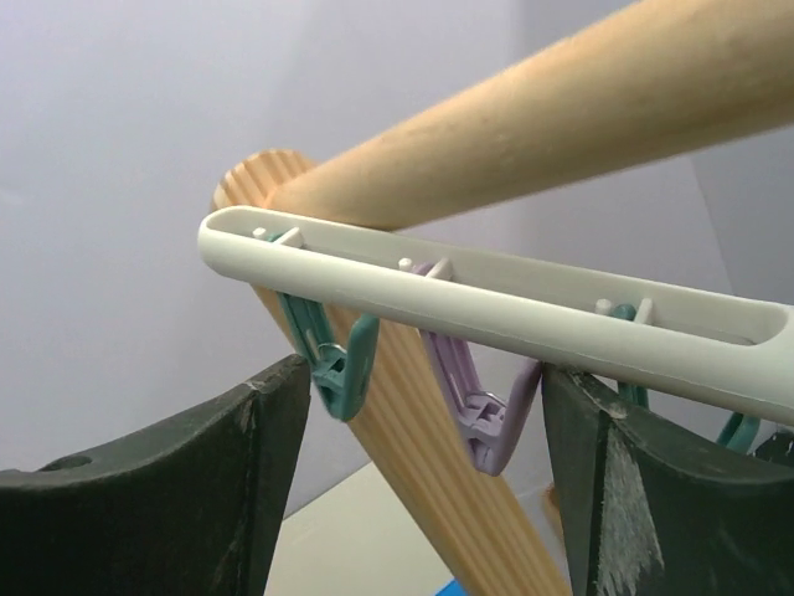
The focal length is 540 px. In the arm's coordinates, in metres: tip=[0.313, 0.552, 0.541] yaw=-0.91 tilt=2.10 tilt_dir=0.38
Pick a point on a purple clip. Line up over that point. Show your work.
Purple clip: pixel (491, 421)
Where the gripper would land: (423, 367)
Error right in the image ~ 0.010 m
Error up in the image ~ 0.000 m
Image right, in the arm's axes = (cos(yaw), sin(yaw)) = (cos(-0.91), sin(-0.91)) = (0.614, -0.790)
Image up, in the arm's axes = (-sin(yaw), cos(yaw)) = (0.790, 0.614)
Move = error right * image right + error up * image up = 0.010 * (0.614, -0.790) + 0.000 * (0.790, 0.614) = (0.006, -0.008) m
Target = tip + move = (0.313, 0.552) + (0.006, -0.008) = (0.319, 0.544) m
Length of the move = sqrt(0.006**2 + (-0.008)**2) = 0.010 m
Already lined up (within 0.02 m)? 0.010 < 0.02, so yes
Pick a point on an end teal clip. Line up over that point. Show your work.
End teal clip: pixel (343, 366)
Where the gripper would land: (423, 367)
Error right in the image ~ -0.028 m
Error up in the image ~ 0.023 m
Image right, in the arm's axes = (cos(yaw), sin(yaw)) = (cos(-0.91), sin(-0.91)) = (0.614, -0.790)
Image up, in the arm's axes = (-sin(yaw), cos(yaw)) = (0.790, 0.614)
Move = error right * image right + error up * image up = -0.028 * (0.614, -0.790) + 0.023 * (0.790, 0.614) = (0.001, 0.036) m
Target = tip + move = (0.313, 0.552) + (0.001, 0.036) = (0.314, 0.588) m
Length of the move = sqrt(0.001**2 + 0.036**2) = 0.036 m
Already lined up (within 0.02 m)? 0.036 >= 0.02, so no
